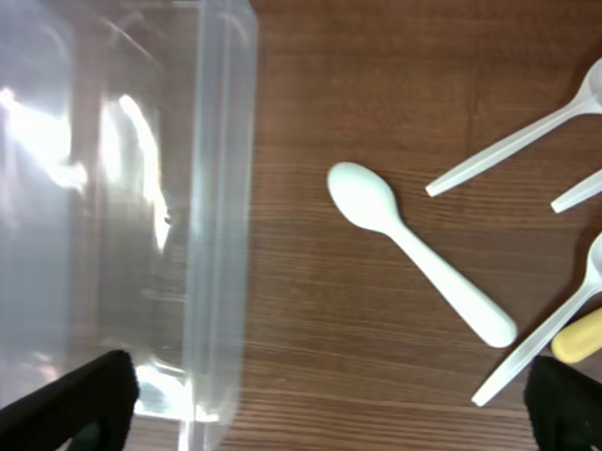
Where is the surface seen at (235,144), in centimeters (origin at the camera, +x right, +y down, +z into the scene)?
(-4.4, -5.5, 28.2)

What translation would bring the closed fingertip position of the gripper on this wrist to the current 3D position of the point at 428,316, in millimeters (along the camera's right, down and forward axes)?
(78, 26, 169)

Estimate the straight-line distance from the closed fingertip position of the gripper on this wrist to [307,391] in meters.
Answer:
0.20

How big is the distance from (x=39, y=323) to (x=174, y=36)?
23.0cm

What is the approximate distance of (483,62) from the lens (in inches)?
9.94

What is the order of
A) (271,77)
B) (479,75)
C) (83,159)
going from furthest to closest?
(83,159) → (271,77) → (479,75)

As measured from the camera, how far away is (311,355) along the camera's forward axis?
0.911 feet

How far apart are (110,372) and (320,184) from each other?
7.94 inches

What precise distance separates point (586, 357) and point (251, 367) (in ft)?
0.72

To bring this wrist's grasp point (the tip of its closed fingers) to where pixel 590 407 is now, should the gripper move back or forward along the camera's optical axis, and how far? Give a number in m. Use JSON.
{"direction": "back", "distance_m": 0.026}

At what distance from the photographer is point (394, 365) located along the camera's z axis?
0.27m

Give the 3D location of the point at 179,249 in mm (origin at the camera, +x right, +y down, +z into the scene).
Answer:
(-84, 17, 291)

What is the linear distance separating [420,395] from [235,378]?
0.13m

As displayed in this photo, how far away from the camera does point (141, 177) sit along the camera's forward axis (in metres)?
0.29

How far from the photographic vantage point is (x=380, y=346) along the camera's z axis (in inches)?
10.61

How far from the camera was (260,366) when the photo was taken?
284mm

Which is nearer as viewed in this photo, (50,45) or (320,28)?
(320,28)

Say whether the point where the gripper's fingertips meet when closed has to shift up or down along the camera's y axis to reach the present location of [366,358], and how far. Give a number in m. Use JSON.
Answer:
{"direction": "down", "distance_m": 0.055}

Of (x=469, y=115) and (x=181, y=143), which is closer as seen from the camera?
(x=469, y=115)

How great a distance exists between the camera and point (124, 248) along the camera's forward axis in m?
0.30

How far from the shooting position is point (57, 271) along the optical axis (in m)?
0.31

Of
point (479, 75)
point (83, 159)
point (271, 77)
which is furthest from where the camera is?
point (83, 159)

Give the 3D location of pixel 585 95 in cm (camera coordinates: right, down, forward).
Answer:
(17.7, -8.1, 24.0)

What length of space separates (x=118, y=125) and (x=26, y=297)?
0.475 feet

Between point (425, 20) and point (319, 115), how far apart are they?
0.09 metres

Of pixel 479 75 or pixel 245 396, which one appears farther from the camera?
pixel 245 396

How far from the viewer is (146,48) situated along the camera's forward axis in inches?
11.45
